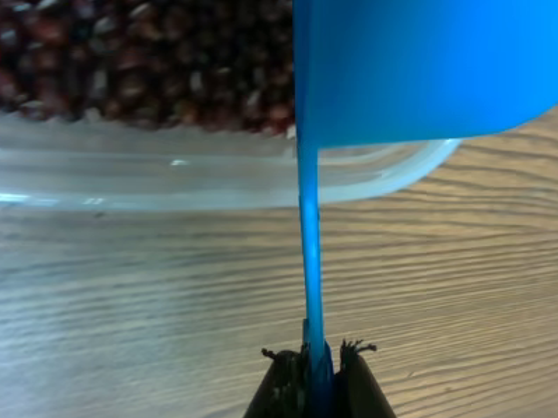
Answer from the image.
**Question:** Compute the depth of pixel (279, 102) in camera coordinates. Give it in metres.
**Answer:** 0.14 m

**Question:** Compute the depth of pixel (505, 312) in camera coordinates. Give it in metres.
**Answer:** 0.28 m

**Question:** Compute the depth of pixel (442, 313) in camera coordinates. Give it in metres.
**Answer:** 0.26 m

**Question:** Compute the depth of pixel (30, 49) in camera coordinates. Give it in metres.
**Answer:** 0.11 m

**Question:** Compute the depth of pixel (217, 352) in camera coordinates. Give it in metres.
**Answer:** 0.22 m

**Question:** Compute the depth of pixel (154, 155) in camera coordinates. Give it in metres.
**Answer:** 0.13 m

**Question:** For this image, determine the depth of pixel (477, 396). Give it in metres.
**Answer:** 0.31 m

